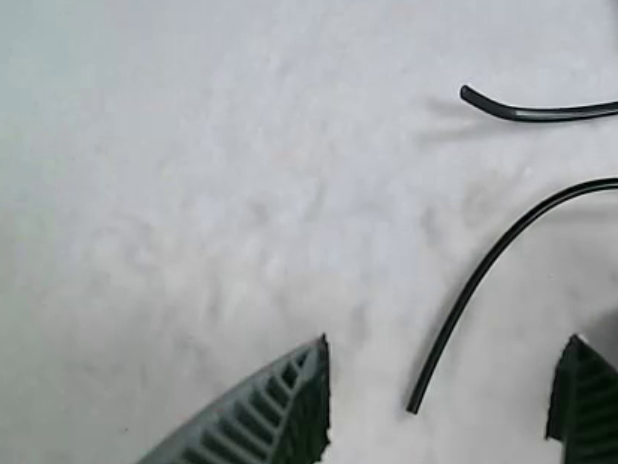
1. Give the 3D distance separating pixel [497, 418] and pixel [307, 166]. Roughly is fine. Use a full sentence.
A straight line from pixel [497, 418] to pixel [307, 166] would be 91 millimetres long.
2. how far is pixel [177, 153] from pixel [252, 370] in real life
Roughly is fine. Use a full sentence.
The real-world distance between pixel [252, 370] and pixel [177, 153] is approximately 72 millimetres.
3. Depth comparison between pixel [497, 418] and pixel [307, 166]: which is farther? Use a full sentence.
Of pixel [497, 418] and pixel [307, 166], the one sitting further away is pixel [307, 166].
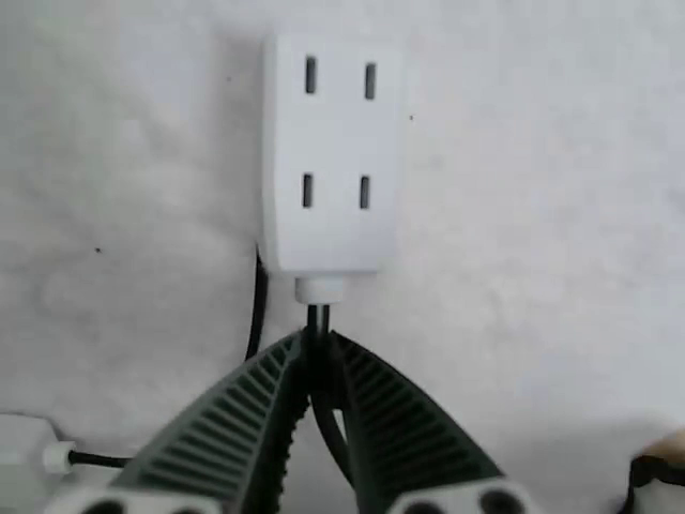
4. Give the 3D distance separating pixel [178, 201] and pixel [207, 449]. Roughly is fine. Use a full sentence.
A straight line from pixel [178, 201] to pixel [207, 449] would be 56 millimetres long.
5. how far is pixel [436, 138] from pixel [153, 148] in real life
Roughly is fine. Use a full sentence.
The real-world distance between pixel [153, 148] and pixel [436, 138] is approximately 61 millimetres.
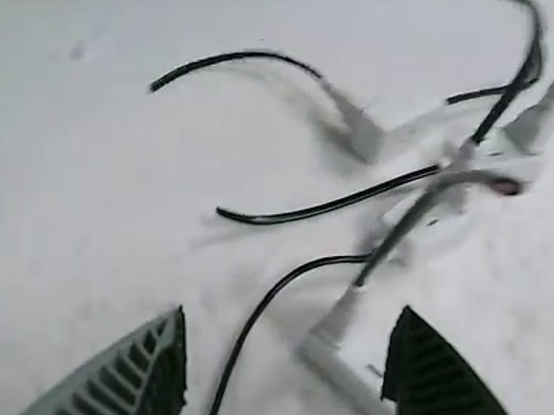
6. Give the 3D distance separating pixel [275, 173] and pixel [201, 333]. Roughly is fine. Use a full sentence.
A straight line from pixel [275, 173] to pixel [201, 333] would be 89 millimetres long.
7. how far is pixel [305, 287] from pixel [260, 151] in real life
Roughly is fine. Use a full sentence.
The real-world distance between pixel [260, 151] and pixel [305, 287] is approximately 75 millimetres.
